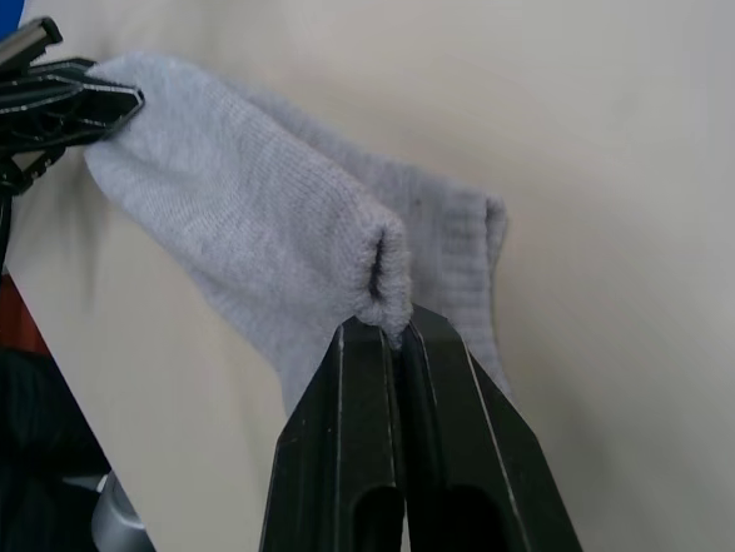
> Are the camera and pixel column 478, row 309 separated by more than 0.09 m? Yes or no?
yes
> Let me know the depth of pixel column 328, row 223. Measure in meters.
0.096 m
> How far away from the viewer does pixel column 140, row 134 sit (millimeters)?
183 mm
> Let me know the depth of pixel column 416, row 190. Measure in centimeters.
12.7 cm
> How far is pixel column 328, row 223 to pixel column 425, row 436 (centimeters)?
4.8 cm
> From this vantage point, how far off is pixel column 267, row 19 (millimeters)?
215 mm
